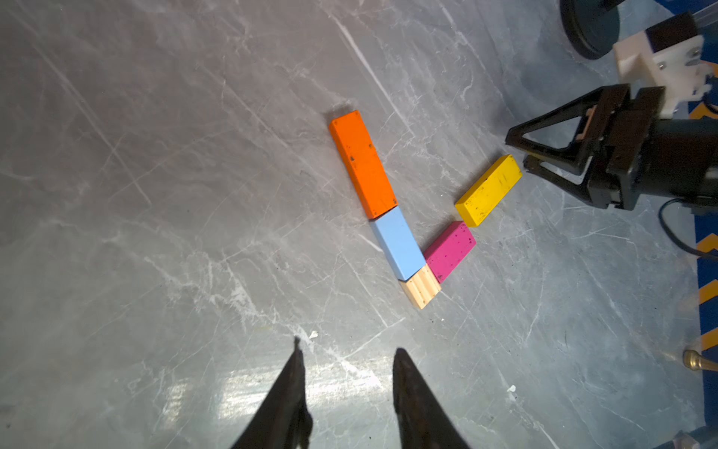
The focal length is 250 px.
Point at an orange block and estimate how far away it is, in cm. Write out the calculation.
Position in the image: (347, 128)
Opposite edges: (348, 172), (379, 158)
Span in the image = √((379 - 348)² + (172 - 158)²) = 34 px
Real span ≈ 3.2 cm
Depth = focal length · real span / span in the image = 250 · 3.2 / 34 = 23.5 cm
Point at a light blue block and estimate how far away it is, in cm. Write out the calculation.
Position in the image: (390, 226)
Opposite edges: (384, 215), (413, 274)
Span in the image = √((413 - 384)² + (274 - 215)²) = 66 px
Real span ≈ 6.0 cm
Depth = focal length · real span / span in the image = 250 · 6.0 / 66 = 22.7 cm
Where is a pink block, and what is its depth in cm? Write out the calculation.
Position in the image: (450, 248)
Opposite edges: (431, 269), (469, 229)
Span in the image = √((469 - 431)² + (269 - 229)²) = 55 px
Real span ≈ 5.9 cm
Depth = focal length · real span / span in the image = 250 · 5.9 / 55 = 26.8 cm
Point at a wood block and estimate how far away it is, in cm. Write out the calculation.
Position in the image: (422, 287)
Opposite edges: (408, 296), (436, 279)
Span in the image = √((436 - 408)² + (296 - 279)²) = 33 px
Real span ≈ 3.3 cm
Depth = focal length · real span / span in the image = 250 · 3.3 / 33 = 25.0 cm
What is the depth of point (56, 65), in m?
0.168
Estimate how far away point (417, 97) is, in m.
0.266
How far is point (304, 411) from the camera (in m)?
0.069
